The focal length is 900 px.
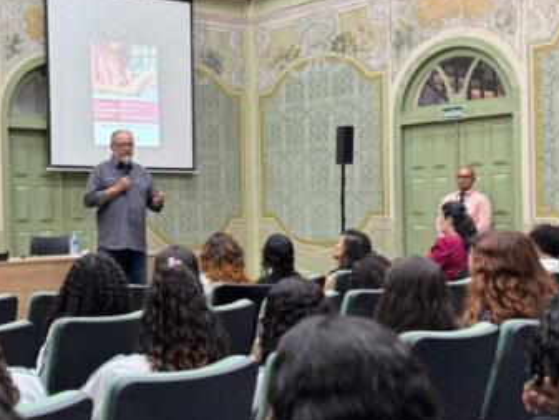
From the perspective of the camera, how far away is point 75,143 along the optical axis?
319 inches

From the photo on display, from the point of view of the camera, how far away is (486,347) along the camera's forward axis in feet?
8.53

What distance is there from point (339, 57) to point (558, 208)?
256 centimetres

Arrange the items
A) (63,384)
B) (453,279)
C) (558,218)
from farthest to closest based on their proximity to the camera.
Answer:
(558,218) > (453,279) > (63,384)

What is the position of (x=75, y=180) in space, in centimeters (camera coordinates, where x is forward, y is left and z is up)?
(824, 190, 28)

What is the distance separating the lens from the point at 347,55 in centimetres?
876

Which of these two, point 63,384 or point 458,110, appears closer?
point 63,384

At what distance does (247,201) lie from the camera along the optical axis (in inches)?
382

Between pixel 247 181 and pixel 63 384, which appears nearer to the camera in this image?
pixel 63 384

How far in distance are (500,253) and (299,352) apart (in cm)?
227

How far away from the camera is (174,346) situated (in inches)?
88.8

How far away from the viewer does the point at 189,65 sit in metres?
9.02

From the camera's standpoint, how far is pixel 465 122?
26.4ft

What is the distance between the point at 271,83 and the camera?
948cm

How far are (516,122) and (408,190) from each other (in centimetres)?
119

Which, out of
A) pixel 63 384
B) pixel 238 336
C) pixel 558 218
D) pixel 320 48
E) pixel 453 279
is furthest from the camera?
pixel 320 48

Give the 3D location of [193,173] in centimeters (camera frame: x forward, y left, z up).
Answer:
(919, 89, 37)

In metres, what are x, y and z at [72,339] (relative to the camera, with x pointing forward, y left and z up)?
(2.65, 0.62, -0.39)

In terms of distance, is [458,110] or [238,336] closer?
[238,336]

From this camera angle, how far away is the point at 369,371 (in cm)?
92

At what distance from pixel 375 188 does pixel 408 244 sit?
24.1 inches

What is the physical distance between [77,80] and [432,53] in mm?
3170

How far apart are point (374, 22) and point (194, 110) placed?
1.97 m
